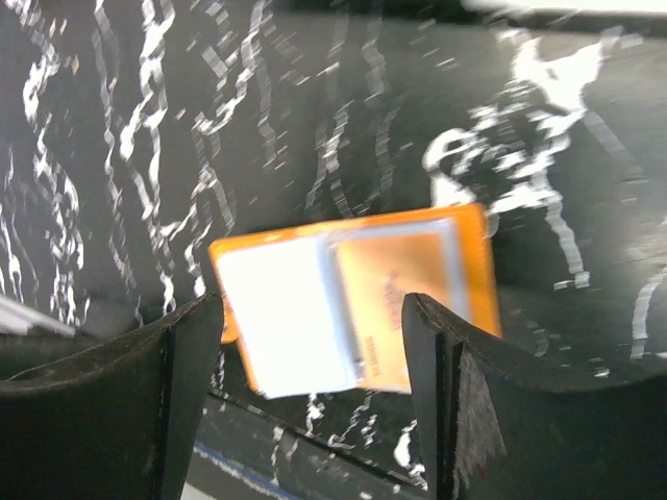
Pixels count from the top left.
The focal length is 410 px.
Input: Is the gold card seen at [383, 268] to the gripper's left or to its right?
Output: It's right for the gold card seen at [383, 268].
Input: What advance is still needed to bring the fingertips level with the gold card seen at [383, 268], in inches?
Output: 1.7 inches ahead.
